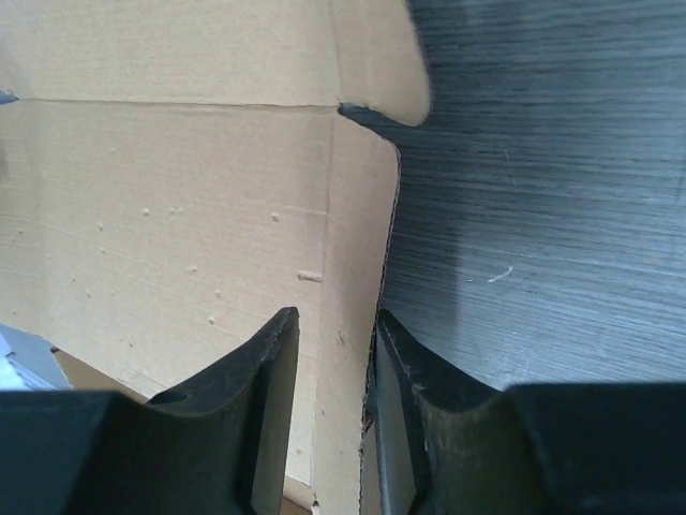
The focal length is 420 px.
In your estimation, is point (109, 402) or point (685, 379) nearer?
point (109, 402)

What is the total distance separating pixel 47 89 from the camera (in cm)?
25.3

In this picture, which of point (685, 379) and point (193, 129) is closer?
point (685, 379)

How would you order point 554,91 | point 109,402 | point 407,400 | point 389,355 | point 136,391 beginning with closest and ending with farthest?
point 109,402 → point 407,400 → point 389,355 → point 554,91 → point 136,391

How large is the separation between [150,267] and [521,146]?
20.9 centimetres

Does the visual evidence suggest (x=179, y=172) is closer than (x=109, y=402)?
No

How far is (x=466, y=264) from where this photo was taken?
0.549 feet

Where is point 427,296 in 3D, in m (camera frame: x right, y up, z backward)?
(0.040, -0.015, -0.187)

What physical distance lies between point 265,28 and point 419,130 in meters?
0.07

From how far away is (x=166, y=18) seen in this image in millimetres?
181

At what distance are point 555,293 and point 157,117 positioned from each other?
0.20 metres

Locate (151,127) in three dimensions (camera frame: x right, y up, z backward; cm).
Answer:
(-9.5, 6.9, -21.4)

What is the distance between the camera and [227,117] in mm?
187

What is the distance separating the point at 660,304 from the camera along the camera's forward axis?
0.14m

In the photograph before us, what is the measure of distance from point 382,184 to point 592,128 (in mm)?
70

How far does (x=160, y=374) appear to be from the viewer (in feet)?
0.91

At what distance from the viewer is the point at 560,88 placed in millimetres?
121

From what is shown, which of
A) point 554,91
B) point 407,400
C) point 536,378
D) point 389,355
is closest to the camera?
point 407,400

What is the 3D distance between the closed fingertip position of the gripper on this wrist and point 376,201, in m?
0.05

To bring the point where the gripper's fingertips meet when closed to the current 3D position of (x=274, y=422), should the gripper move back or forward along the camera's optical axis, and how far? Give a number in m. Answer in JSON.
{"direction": "back", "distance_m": 0.059}

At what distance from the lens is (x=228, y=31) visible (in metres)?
0.17

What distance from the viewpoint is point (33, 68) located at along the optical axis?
25.0 cm

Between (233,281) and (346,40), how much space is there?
0.12 m

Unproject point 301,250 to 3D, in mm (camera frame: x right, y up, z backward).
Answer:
(-16, 5, -188)

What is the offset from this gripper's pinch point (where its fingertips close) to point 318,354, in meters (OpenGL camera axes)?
(-0.007, -0.026, -0.050)

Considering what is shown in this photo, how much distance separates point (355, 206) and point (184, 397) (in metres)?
0.11

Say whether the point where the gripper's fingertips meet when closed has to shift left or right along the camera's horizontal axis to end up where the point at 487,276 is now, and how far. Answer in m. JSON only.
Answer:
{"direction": "right", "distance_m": 0.061}
